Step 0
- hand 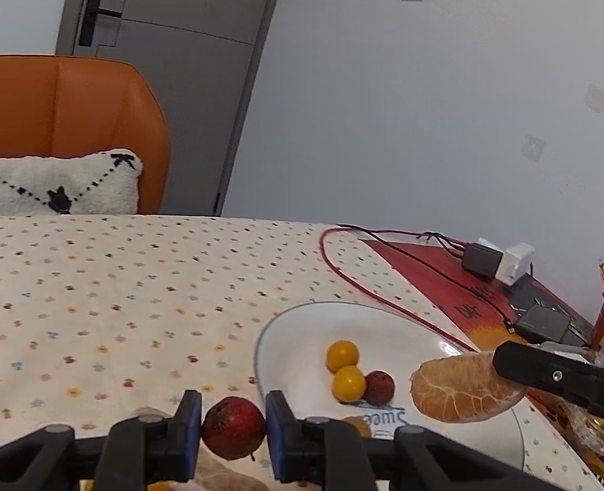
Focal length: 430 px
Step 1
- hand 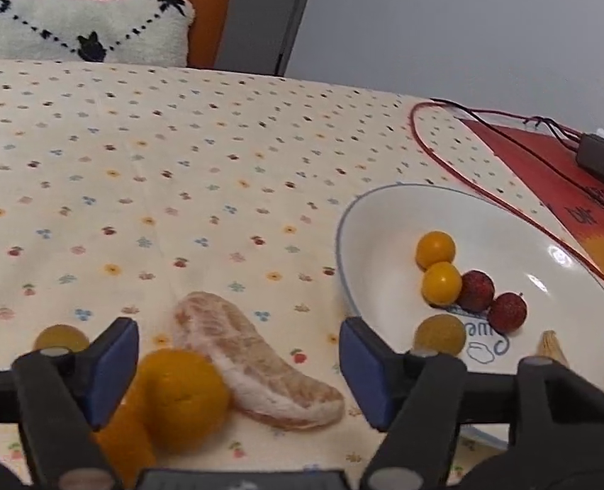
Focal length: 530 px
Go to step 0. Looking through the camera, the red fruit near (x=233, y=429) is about 5 in away.
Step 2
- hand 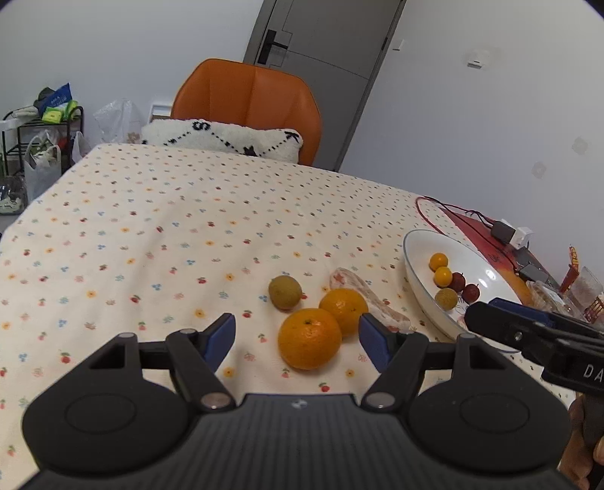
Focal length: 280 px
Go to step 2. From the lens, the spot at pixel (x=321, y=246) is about 12 in away.
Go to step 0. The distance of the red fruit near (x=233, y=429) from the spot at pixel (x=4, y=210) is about 26 in.
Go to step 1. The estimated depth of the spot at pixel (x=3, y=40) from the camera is 23 in.
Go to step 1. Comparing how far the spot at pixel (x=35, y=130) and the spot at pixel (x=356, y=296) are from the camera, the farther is the spot at pixel (x=35, y=130).
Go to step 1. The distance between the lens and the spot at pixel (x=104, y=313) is 9 in.
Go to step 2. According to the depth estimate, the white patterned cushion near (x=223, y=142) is 27 in from the camera.
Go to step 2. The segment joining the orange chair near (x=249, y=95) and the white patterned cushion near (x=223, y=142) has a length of 9 in.
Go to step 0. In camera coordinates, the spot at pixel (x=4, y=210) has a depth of 23 in.
